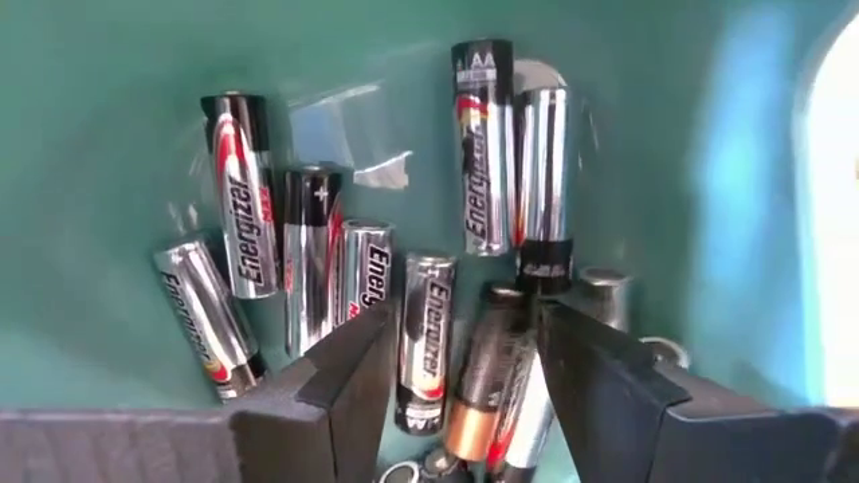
Operator: Viewing this photo on a small screen that starts at the top and scrolls down, which of the silver-and-black battery at (314, 181) or the silvery battery at (481, 55) comes into view last?
Robot: the silver-and-black battery
Operator: To drag a selection box from the center of the silver-and-black battery at (314, 181) to the center of the silvery battery at (481, 55) in top-origin pixel coordinates, would the y displacement be positive or negative?
Robot: negative
Operator: A box must be placed so both the silvery battery at (481, 55) and the silver-and-black battery at (314, 181) are to its left in the image. Which one should it sit just beside, the silvery battery at (481, 55) or the silver-and-black battery at (314, 181)?
Robot: the silvery battery
Operator: Which way, left or right in the image, would the silver-and-black battery at (314, 181) be shoved if the silvery battery at (481, 55) were pushed straight into it?
Robot: left
